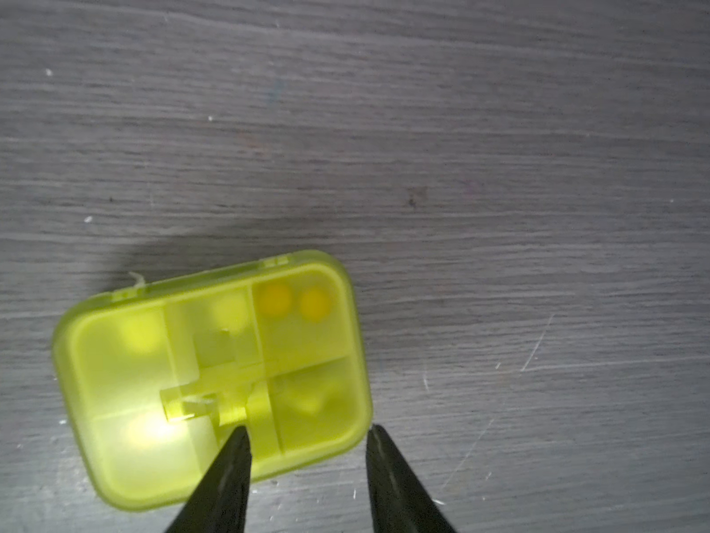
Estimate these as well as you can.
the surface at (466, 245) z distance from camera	13.1 cm
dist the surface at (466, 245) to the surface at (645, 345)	10.1 cm
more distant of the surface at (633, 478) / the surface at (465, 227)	The surface at (633, 478)
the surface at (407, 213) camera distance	12.3 cm
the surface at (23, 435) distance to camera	9.4 cm
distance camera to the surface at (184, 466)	8.8 cm
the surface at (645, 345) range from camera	15.7 cm
